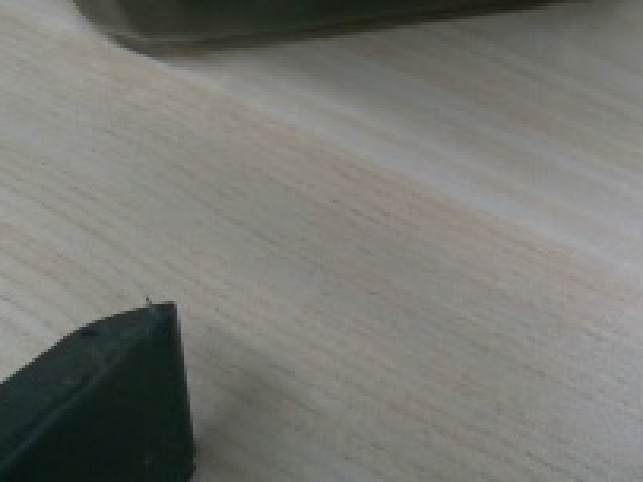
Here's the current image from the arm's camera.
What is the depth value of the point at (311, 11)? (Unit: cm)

13.0 centimetres.

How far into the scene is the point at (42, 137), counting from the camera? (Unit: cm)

13.6 centimetres.

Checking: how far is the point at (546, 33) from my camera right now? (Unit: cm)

13.0 centimetres.

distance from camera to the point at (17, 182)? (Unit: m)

0.131 metres.

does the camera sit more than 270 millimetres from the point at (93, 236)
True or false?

False.

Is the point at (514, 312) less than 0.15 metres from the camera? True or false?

True.

